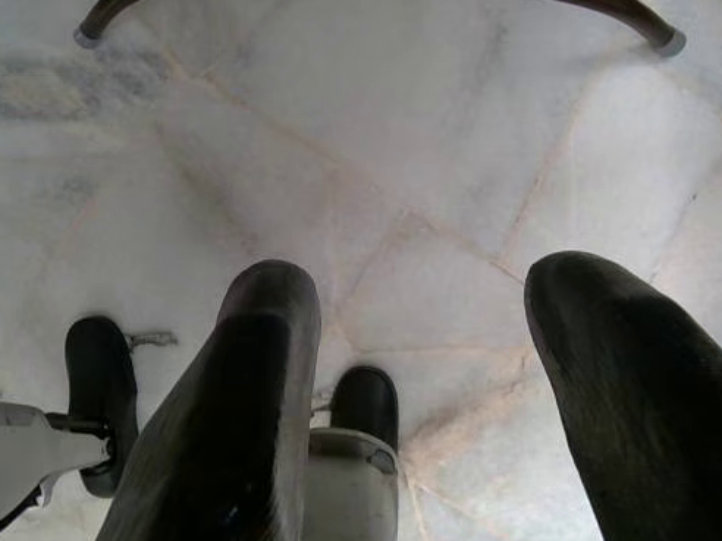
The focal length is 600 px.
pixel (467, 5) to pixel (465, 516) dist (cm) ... 53.6
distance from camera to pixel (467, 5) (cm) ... 61.8
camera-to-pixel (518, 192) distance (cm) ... 62.1
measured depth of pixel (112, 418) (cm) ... 60.0
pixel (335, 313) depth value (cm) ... 63.9
